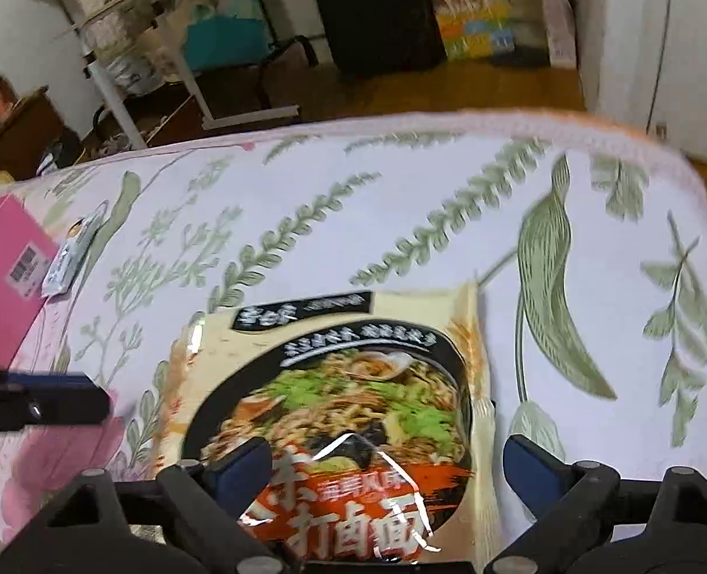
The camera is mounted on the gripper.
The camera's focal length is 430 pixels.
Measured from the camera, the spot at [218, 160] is 42 centimetres away.
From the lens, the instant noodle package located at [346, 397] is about 17 centimetres away.
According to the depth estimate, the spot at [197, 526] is 6 centimetres from the camera.
